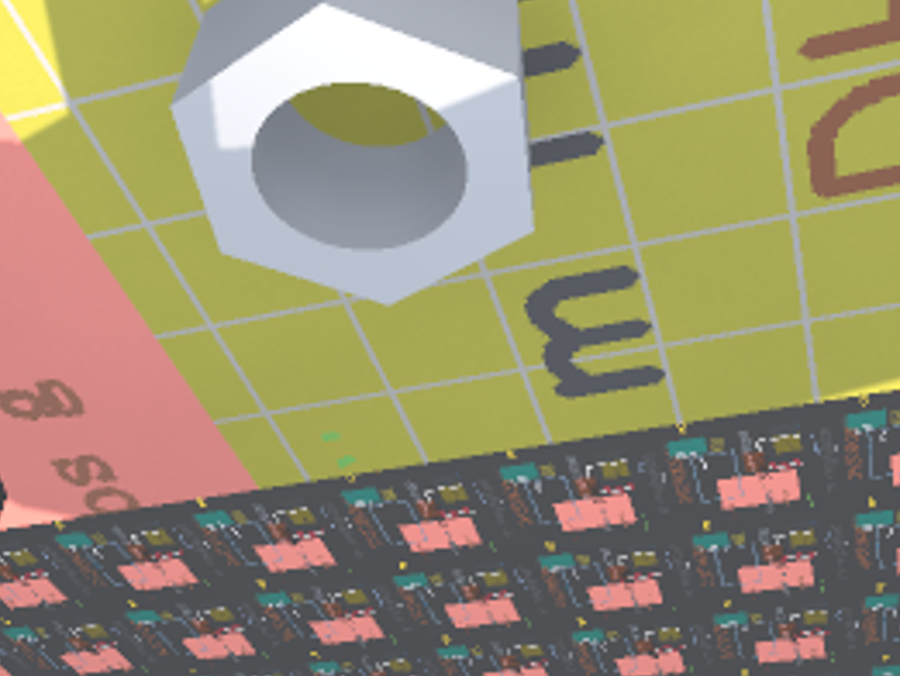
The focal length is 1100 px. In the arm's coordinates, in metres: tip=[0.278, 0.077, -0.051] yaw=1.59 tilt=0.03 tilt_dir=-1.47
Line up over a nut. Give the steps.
Nut: at (332, 184)
Where the gripper would land: (514, 147)
Gap right in the picture ≈ -0.020 m
Gap up in the picture ≈ 0.000 m
Picture right, in the arm's axes = (cos(yaw), sin(yaw)) = (cos(1.59), sin(1.59)) = (-0.019, 1.000)
Picture up, in the arm's axes = (-sin(yaw), cos(yaw)) = (-1.000, -0.019)
Move = gap right × picture right + gap up × picture up = -0.020 × (-0.019, 1.000) + 0.000 × (-1.000, -0.019) = (0.000, -0.020) m
Target = tip + move = (0.278, 0.077) + (0.000, -0.020) = (0.278, 0.057) m
Distance to move = √(0.000² + (-0.020)²) = 0.02000 m
Lined up to begin with (within 0.02 m)? 0.02000 ≥ 0.02, so no
